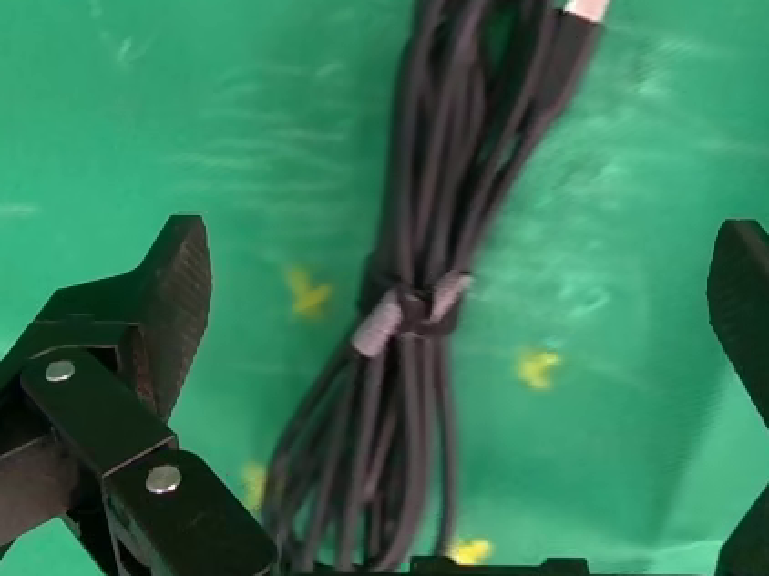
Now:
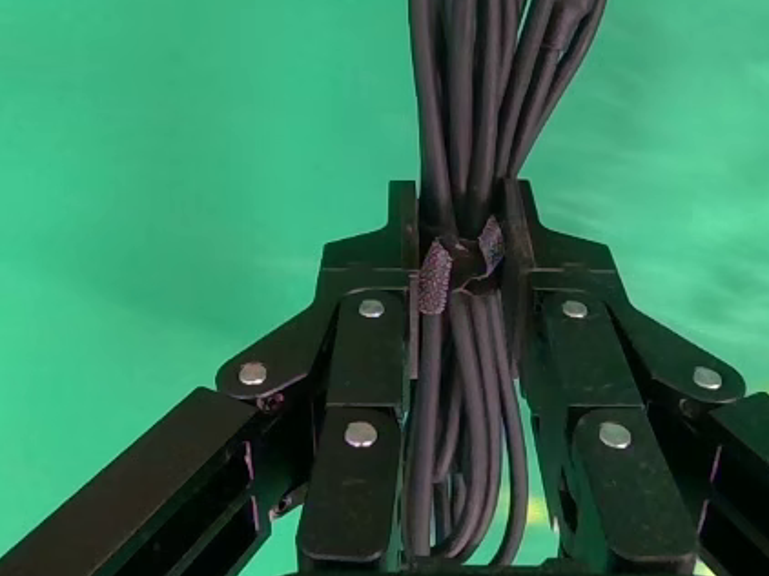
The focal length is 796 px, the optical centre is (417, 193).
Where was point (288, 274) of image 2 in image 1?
out of view
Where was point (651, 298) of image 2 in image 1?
hidden
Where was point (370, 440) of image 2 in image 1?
on the gripper
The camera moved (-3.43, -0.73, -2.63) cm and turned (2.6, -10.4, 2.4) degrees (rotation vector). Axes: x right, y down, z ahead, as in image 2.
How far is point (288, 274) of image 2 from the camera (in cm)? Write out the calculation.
Match in image 1: out of view, so can't triangulate
Depth ~ 25.9 cm
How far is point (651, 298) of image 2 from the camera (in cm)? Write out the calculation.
Match in image 1: hidden, so can't triangulate
Depth ~ 23.2 cm
